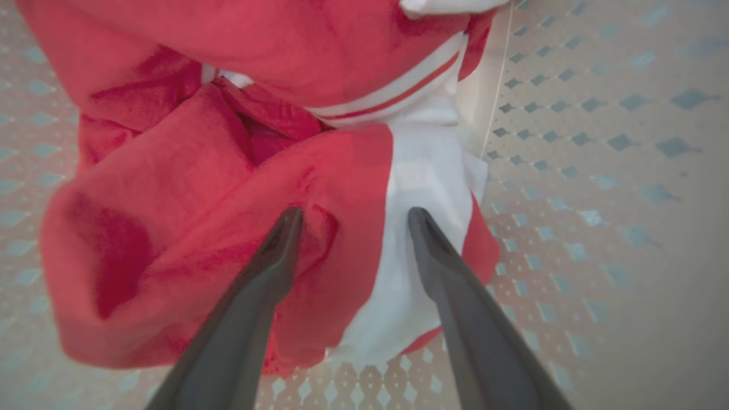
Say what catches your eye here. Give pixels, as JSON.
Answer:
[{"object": "clothing", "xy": [188, 171]}]

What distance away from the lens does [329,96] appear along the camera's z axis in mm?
111
